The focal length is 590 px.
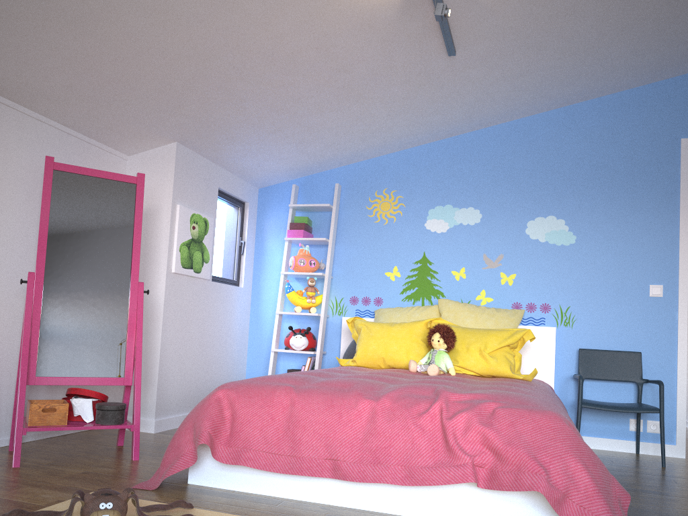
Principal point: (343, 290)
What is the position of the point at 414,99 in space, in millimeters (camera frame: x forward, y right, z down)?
(3775, 450, -1212)

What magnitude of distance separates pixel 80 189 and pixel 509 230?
2855mm

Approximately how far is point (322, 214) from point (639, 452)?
2830 mm

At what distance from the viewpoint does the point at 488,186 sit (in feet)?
14.4

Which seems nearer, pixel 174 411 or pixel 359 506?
pixel 359 506

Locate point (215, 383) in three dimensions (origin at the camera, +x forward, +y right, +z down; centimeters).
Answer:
(439, -95, 69)

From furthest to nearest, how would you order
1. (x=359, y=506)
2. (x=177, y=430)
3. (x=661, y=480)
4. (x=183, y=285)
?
(x=183, y=285) > (x=661, y=480) > (x=177, y=430) > (x=359, y=506)

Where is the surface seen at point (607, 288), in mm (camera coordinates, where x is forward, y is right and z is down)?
(4095, 1810, -15)

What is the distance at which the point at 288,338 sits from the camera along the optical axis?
14.6ft

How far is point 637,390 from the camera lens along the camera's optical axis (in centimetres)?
390

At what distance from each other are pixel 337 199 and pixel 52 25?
8.15 ft

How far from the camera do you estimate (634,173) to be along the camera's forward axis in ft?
13.5

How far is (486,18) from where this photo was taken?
2.99 metres

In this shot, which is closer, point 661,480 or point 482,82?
point 661,480

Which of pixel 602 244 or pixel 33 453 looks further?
pixel 602 244

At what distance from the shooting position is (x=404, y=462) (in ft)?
7.26

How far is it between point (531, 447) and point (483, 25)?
2.14m

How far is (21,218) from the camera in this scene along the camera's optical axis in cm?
313

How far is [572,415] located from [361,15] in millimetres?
2920

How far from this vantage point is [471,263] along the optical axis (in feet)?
14.4

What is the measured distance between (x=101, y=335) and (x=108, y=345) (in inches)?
2.4

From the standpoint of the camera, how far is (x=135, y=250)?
316 cm

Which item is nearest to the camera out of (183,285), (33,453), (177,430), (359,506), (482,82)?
(359,506)
